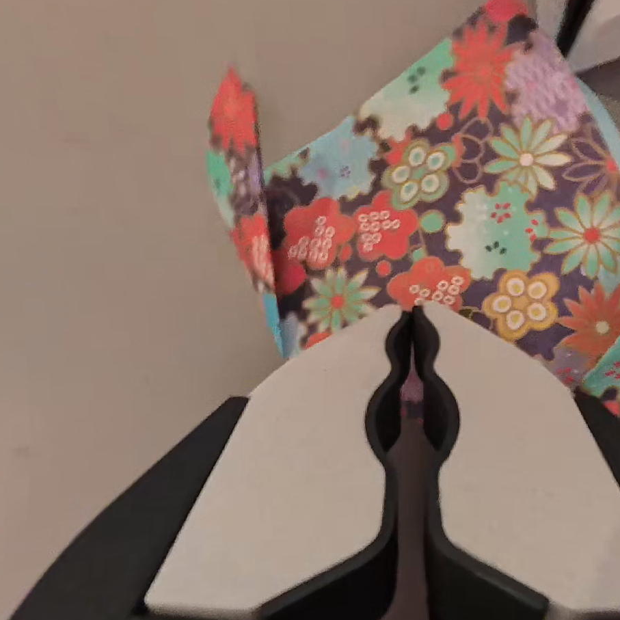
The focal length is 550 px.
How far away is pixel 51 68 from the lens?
0.202 metres

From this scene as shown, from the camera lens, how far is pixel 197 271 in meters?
0.173

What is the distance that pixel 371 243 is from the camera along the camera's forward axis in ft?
0.494

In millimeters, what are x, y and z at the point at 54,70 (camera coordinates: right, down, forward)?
(-76, -74, 202)

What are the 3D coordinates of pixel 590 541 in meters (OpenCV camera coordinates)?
(0.036, 0.030, 0.062)

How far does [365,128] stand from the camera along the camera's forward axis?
0.155 metres

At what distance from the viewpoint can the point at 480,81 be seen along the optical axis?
0.143 meters

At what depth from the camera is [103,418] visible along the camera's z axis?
18.1 cm

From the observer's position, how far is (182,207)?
177 millimetres

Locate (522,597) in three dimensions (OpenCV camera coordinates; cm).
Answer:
(2.5, 3.4, 5.8)

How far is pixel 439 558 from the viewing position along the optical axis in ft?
0.217

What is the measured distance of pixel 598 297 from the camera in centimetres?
12.6
